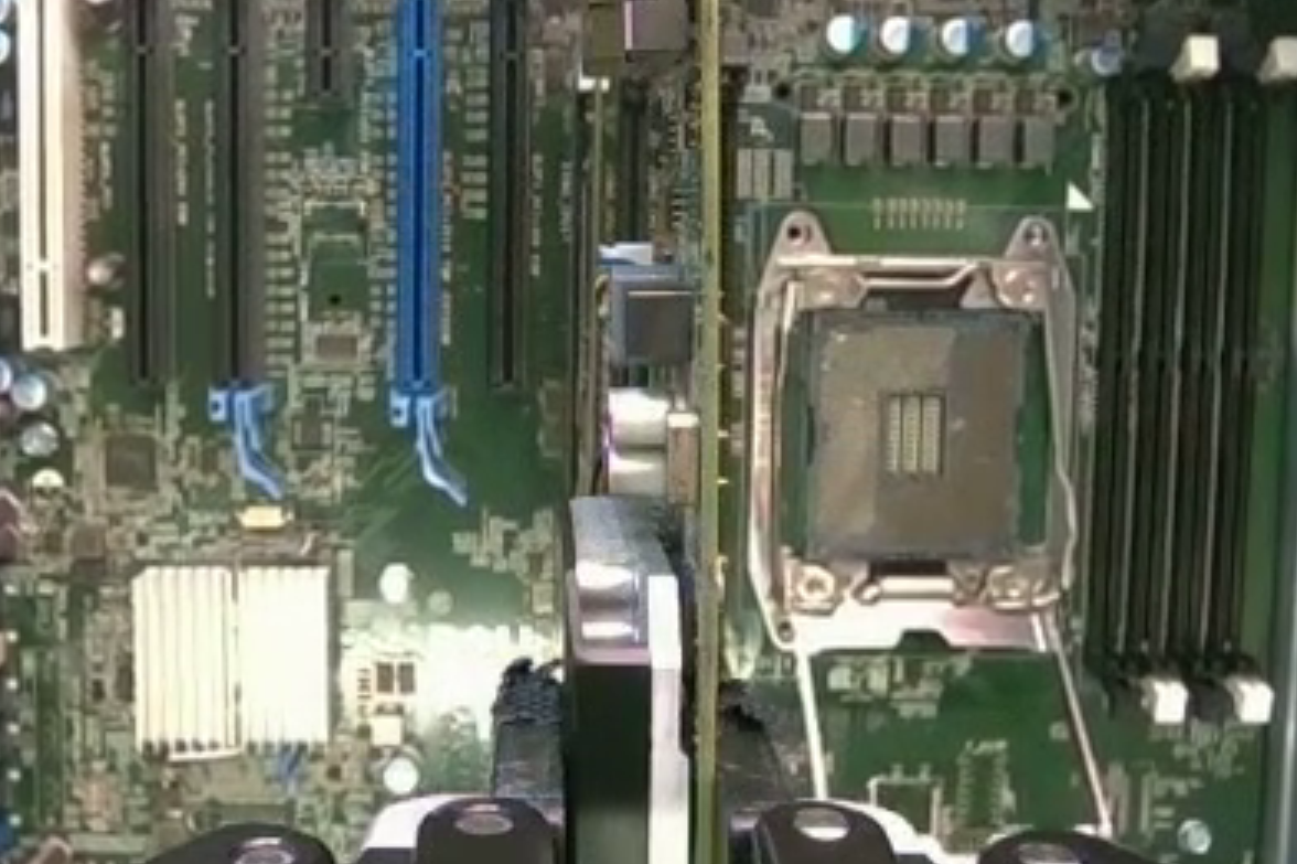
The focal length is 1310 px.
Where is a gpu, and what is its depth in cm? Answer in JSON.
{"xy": [630, 769], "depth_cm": 12.7}
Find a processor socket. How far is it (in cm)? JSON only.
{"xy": [904, 428], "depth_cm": 30.6}
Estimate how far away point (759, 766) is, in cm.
12.8
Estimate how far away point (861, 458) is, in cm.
30.6
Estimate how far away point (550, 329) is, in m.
0.301
